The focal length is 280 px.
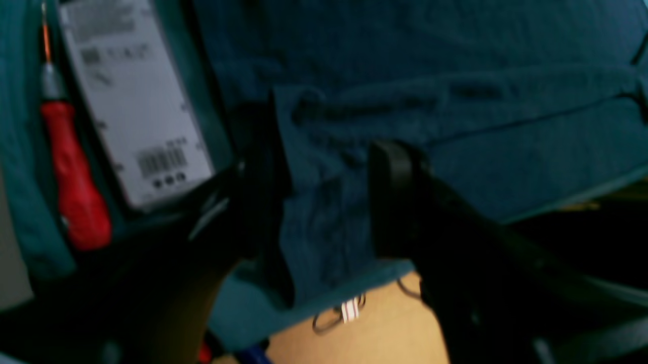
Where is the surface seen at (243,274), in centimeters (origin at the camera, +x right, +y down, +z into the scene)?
(-5.9, 6.2, 18.8)

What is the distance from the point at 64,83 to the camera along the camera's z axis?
148mm

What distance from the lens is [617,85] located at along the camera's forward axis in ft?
1.028

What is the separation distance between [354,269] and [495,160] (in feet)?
0.566

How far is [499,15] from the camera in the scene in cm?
25.4

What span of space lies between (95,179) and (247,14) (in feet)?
0.455

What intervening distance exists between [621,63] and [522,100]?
0.584 ft

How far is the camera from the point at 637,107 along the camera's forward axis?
0.330 metres

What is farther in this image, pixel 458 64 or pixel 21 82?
pixel 458 64

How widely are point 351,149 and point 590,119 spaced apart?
0.948 ft

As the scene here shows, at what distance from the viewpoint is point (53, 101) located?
5.70 inches

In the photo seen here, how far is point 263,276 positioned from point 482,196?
0.671 ft

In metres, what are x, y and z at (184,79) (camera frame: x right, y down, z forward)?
(-0.092, -0.067, 0.174)

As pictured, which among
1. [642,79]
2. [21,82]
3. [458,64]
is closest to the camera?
[21,82]

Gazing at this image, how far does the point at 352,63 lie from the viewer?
209 mm

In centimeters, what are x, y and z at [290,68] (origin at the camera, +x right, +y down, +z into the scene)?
(-2.7, -8.2, 19.4)

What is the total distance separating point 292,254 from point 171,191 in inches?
3.40

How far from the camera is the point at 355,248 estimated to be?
0.687 feet

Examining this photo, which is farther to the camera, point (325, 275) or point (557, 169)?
point (557, 169)

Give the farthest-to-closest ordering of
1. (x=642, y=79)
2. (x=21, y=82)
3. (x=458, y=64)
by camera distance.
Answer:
(x=642, y=79), (x=458, y=64), (x=21, y=82)

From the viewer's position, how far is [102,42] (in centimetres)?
14.4

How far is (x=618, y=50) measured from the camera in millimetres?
314
